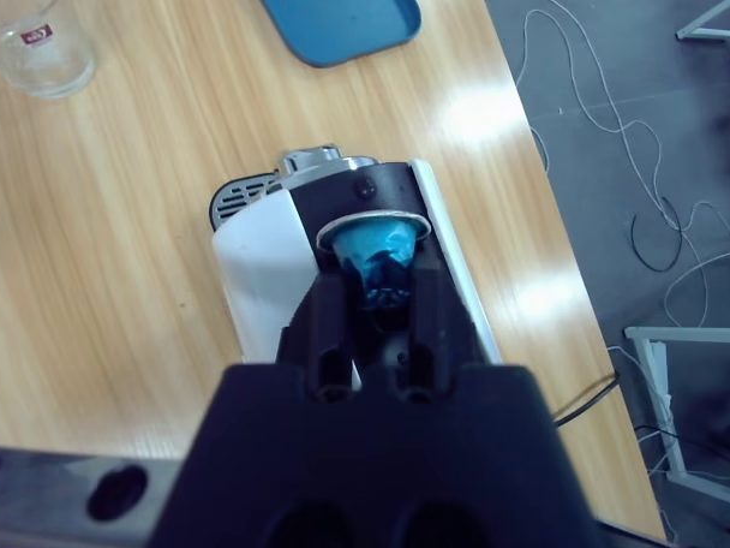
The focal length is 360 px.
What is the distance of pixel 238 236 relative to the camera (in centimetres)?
12.6

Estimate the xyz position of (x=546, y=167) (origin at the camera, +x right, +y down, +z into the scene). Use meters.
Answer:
(0.784, -0.458, 1.527)

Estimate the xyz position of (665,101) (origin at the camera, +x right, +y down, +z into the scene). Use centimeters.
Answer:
(168.8, -97.0, 194.4)

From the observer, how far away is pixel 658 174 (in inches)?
71.47

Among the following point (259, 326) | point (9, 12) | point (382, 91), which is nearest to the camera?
point (259, 326)

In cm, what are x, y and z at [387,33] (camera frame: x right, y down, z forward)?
(2.5, -26.4, 39.8)

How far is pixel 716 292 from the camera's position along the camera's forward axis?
186.8 cm

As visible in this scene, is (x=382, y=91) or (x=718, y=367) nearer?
(x=382, y=91)

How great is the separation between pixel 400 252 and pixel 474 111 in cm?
39.2

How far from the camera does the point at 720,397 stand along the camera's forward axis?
1.77m

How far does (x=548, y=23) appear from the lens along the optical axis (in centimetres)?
166.8

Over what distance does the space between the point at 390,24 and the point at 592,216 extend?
1551mm

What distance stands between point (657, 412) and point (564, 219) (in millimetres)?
991

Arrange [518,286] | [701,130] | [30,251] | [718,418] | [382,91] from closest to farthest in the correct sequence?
[30,251] → [382,91] → [518,286] → [718,418] → [701,130]

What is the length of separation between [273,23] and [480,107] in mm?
246

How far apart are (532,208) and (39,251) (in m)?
0.49

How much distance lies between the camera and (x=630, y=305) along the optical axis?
1.60 metres

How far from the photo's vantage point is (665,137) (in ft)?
6.20

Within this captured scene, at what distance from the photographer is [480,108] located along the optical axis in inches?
17.06

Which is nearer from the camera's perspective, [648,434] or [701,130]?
[648,434]

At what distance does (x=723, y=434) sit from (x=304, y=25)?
2.64m

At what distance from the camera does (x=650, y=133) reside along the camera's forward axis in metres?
1.84

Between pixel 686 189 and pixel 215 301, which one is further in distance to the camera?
pixel 686 189
